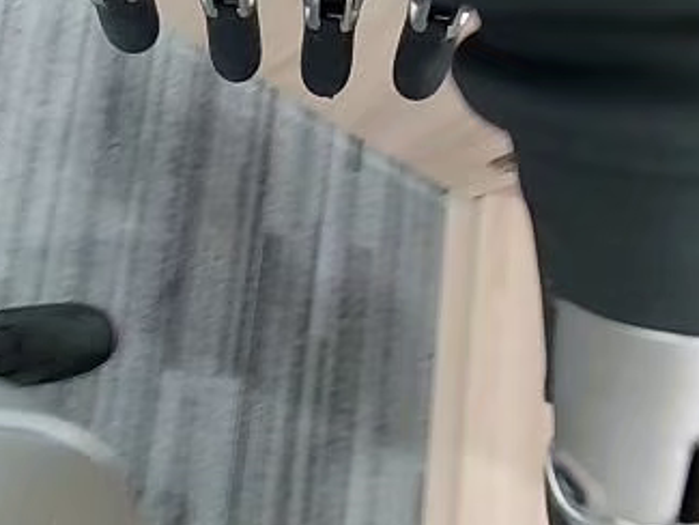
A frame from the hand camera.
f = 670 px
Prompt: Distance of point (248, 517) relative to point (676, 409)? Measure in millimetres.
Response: 590 mm

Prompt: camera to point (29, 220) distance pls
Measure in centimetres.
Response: 54.6 cm

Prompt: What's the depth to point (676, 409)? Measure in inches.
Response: 2.9 in

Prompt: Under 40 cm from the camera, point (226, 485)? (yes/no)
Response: no

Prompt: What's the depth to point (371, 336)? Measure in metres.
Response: 0.678 m

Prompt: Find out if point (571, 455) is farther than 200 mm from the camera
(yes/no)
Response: no

